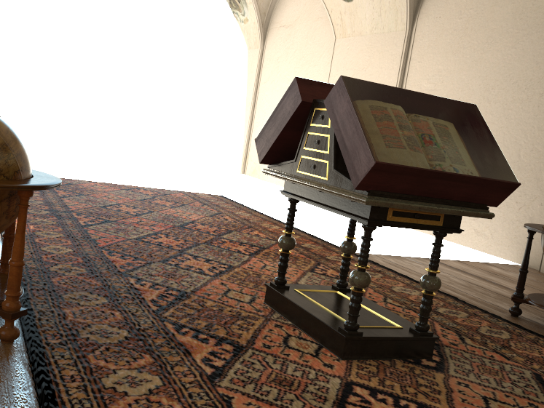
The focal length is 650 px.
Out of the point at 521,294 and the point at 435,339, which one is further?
the point at 521,294

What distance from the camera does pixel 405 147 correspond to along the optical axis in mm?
4246

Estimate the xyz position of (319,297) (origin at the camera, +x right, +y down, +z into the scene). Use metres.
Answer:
(0.40, 0.79, 5.46)

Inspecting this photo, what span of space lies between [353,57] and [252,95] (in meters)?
5.99

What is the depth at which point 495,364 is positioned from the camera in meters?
4.98

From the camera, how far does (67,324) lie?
4331mm

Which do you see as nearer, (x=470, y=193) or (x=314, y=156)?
(x=470, y=193)

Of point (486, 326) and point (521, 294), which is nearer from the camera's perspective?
point (486, 326)

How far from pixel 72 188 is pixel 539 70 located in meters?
8.17

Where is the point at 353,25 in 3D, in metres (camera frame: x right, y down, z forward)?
(2.01, -4.42, 15.90)

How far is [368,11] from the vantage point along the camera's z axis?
15.1m

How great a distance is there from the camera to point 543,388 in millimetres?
4606

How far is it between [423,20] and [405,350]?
34.6 feet

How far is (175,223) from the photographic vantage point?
9145 millimetres

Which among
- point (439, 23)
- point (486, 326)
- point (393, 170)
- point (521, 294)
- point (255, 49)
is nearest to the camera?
point (393, 170)

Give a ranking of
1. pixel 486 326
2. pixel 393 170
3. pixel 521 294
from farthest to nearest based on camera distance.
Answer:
pixel 521 294 → pixel 486 326 → pixel 393 170

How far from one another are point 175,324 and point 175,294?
79 centimetres

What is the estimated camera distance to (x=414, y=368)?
457 cm

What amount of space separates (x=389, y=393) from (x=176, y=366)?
1.32 meters

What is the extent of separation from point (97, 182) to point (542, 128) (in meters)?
8.07

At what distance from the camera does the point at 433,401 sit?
4000 millimetres

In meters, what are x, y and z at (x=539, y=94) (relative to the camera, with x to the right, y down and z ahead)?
(4.46, -1.83, 10.76)

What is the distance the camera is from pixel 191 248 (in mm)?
7568
